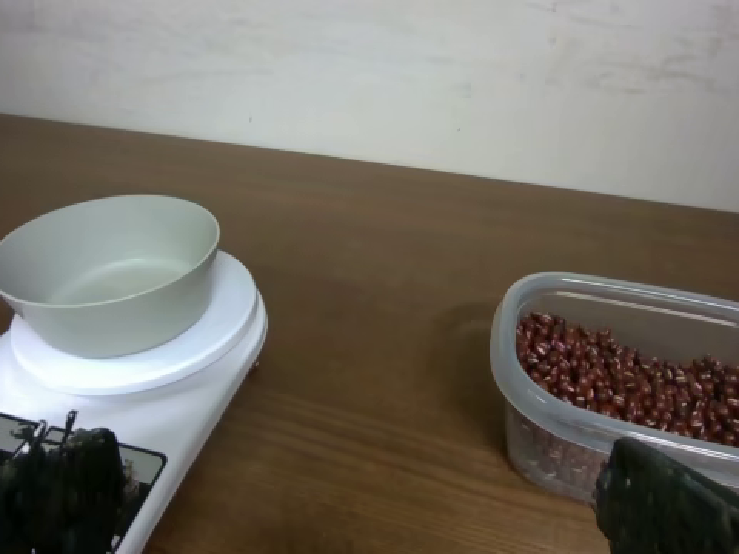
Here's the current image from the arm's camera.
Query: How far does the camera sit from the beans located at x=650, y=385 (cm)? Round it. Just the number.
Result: 26
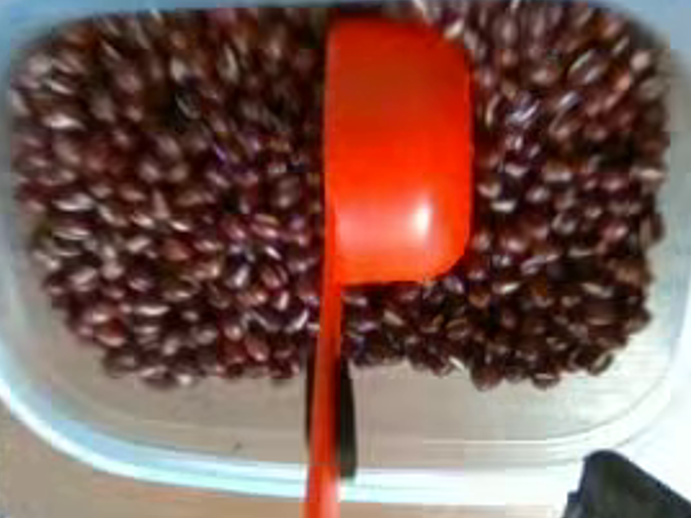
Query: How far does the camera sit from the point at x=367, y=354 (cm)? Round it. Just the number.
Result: 20
